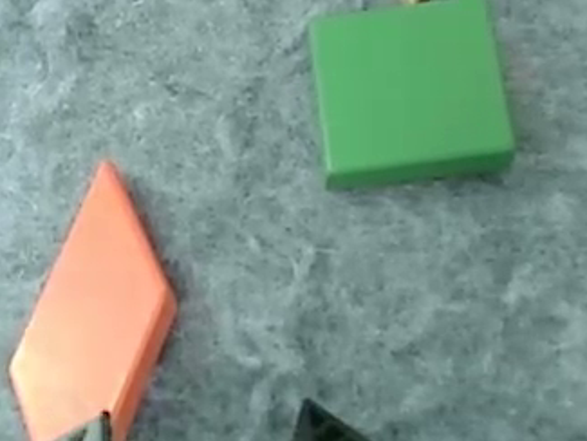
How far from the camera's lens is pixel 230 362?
0.144 meters

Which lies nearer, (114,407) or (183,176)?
(114,407)

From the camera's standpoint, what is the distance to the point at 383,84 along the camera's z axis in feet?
0.497

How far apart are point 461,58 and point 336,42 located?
2.2 cm

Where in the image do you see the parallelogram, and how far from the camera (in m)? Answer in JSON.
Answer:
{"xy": [94, 317], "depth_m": 0.139}

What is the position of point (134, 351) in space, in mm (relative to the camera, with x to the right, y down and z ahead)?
(-27, 22, 136)

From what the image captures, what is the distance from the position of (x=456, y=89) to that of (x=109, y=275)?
69mm

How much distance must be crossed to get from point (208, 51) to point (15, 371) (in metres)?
0.074

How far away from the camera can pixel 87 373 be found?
0.135 metres

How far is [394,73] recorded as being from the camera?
152mm

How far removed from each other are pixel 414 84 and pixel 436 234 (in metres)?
0.027

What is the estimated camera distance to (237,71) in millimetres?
165

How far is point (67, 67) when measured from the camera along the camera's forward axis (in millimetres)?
167

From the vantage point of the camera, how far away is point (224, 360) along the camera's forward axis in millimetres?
144

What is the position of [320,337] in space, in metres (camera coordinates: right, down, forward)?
(0.005, 0.021, 0.145)

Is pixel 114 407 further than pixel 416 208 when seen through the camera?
No

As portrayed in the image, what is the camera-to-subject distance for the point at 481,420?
13.9cm
